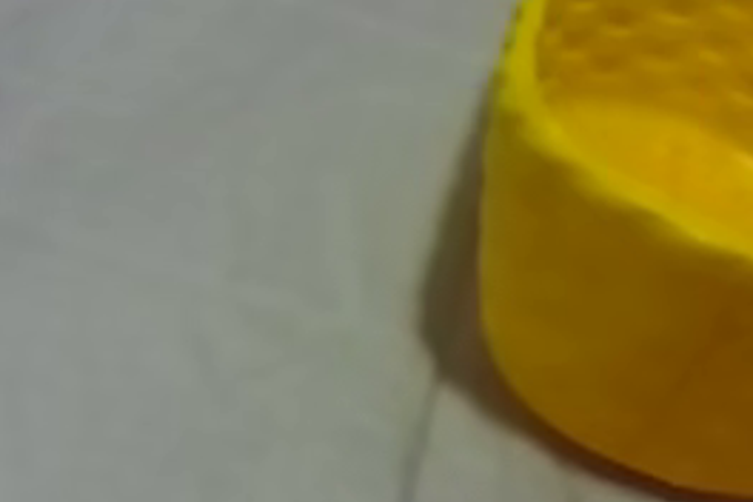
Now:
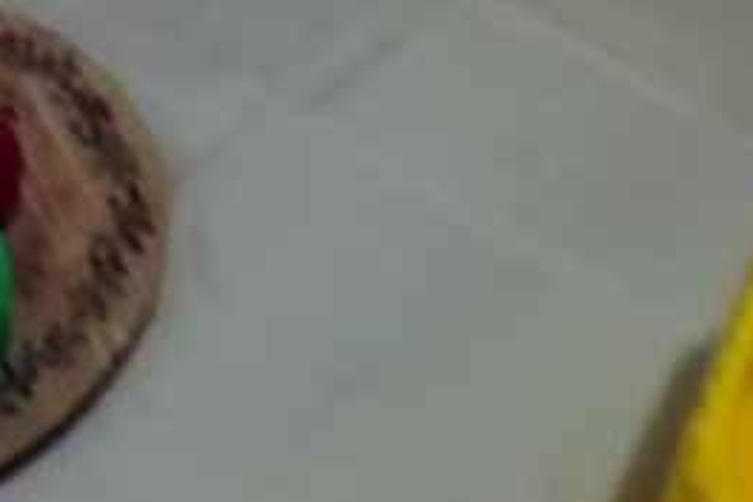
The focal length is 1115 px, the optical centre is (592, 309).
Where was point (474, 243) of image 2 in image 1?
[256, 9]
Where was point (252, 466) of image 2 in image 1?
[49, 248]
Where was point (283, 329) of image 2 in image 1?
[67, 115]
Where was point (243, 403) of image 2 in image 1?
[33, 190]
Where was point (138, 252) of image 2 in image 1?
out of view
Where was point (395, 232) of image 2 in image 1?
[171, 12]
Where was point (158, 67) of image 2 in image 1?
out of view
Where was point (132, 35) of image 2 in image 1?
out of view
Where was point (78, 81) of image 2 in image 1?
out of view
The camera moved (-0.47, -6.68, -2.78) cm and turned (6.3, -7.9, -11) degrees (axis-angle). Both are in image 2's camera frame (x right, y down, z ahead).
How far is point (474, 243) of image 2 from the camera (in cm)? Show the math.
Same point in image 1: (256, 9)
Lens distortion: too large to triangulate
Depth by eye ~ 50.0 cm
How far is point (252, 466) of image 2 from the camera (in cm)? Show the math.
Same point in image 1: (49, 248)
Lens distortion: too large to triangulate
Depth by eye ~ 37.8 cm
